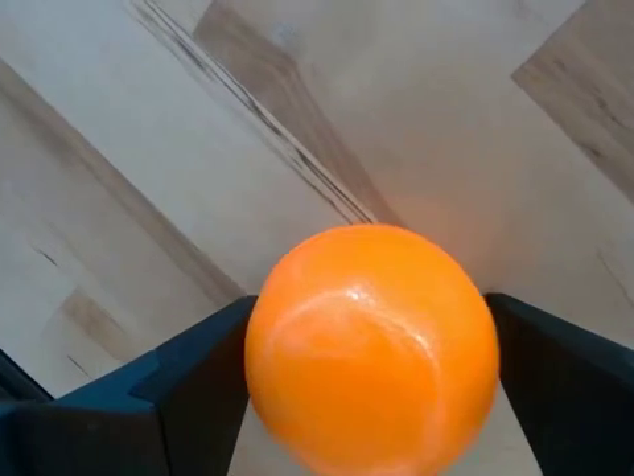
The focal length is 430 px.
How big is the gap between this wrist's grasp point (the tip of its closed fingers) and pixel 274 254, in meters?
0.03

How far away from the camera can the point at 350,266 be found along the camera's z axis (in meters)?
0.08

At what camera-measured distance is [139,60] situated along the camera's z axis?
4.37 inches

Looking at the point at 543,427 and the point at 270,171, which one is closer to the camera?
the point at 543,427

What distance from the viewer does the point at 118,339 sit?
14.4 centimetres

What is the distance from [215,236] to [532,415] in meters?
0.09

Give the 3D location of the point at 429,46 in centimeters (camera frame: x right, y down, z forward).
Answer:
(2.5, -4.3, 9.5)

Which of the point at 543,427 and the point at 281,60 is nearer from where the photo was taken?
the point at 543,427

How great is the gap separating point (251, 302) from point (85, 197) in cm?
6.5

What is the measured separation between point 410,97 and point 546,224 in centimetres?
4.6

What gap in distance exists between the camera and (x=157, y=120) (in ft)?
0.38

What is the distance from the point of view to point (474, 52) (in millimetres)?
93

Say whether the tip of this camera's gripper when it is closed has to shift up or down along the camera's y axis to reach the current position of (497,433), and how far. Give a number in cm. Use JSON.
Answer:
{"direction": "down", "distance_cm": 4.1}

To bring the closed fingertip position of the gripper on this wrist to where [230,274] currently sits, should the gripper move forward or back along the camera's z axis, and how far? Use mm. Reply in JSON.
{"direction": "forward", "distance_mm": 18}

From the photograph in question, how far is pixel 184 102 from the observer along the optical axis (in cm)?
11.2

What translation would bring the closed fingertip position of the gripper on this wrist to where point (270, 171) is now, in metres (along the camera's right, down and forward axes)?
(-0.027, -0.037, 0.005)

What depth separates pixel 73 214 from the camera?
0.13m

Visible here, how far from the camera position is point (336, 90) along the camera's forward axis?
102 mm

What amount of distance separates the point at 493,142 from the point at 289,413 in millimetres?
74

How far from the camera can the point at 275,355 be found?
0.08 meters

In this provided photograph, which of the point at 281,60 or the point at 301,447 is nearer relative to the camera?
the point at 301,447

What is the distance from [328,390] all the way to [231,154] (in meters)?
0.07

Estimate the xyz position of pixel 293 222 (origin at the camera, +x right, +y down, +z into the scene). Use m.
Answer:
(-0.006, -0.004, 0.118)

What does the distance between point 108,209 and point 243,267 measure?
43mm

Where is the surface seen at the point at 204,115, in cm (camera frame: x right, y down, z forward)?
(-2.9, -3.1, 11.2)
